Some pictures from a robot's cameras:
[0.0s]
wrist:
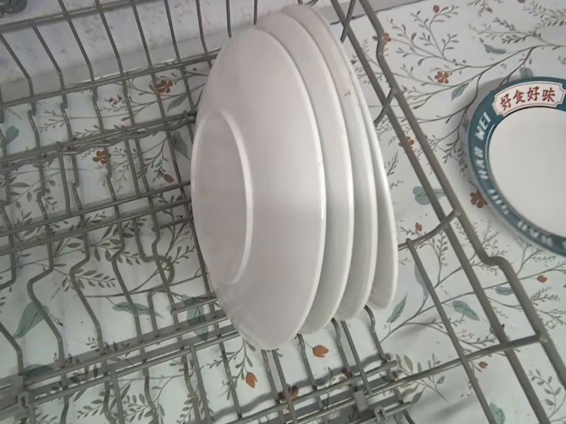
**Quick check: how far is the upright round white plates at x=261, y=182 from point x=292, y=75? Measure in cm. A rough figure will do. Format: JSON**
{"result_cm": 5}

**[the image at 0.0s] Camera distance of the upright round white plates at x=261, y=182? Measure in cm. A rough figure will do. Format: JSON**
{"result_cm": 19}

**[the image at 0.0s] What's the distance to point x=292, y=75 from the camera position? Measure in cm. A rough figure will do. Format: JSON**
{"result_cm": 18}

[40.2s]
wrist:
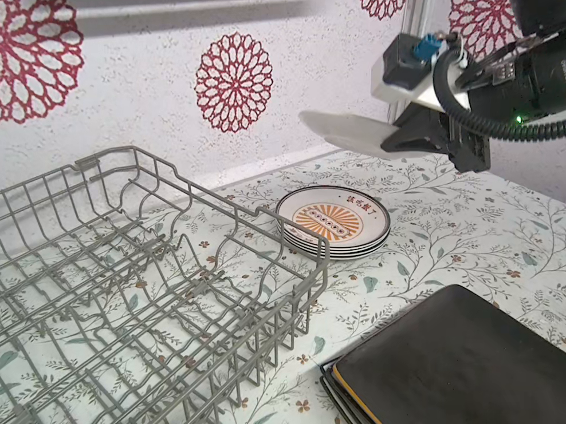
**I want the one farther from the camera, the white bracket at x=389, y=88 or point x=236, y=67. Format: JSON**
{"result": "point x=236, y=67"}

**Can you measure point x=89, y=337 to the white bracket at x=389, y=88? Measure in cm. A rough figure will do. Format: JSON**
{"result_cm": 42}

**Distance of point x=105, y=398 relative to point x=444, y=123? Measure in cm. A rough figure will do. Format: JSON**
{"result_cm": 43}

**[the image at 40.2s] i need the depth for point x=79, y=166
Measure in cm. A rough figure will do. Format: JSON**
{"result_cm": 63}

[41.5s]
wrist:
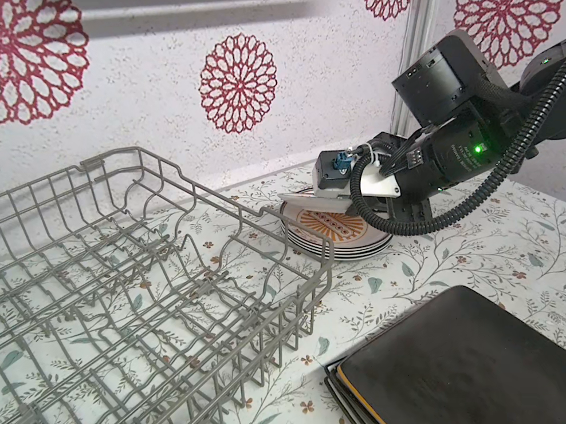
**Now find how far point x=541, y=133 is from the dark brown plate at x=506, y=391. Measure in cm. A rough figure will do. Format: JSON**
{"result_cm": 21}

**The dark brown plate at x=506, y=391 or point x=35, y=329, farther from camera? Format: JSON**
{"result": "point x=35, y=329"}

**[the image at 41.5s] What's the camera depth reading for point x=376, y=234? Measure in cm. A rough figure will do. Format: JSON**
{"result_cm": 59}

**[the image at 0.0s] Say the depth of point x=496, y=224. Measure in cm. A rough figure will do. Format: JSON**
{"result_cm": 35}

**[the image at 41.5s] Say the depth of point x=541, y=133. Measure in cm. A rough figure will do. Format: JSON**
{"result_cm": 32}

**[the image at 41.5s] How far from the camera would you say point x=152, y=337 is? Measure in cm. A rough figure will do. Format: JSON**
{"result_cm": 45}

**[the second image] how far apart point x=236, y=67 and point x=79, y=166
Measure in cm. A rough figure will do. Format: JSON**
{"result_cm": 33}

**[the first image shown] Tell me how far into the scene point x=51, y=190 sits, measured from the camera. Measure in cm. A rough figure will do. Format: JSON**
{"result_cm": 33}

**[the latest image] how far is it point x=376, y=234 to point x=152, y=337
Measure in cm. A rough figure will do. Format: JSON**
{"result_cm": 35}

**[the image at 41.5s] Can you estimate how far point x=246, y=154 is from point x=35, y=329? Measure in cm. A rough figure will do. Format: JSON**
{"result_cm": 50}

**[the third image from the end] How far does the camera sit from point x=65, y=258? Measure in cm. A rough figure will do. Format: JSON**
{"result_cm": 31}

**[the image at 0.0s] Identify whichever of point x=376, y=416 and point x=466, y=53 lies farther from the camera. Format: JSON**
{"result": "point x=466, y=53"}

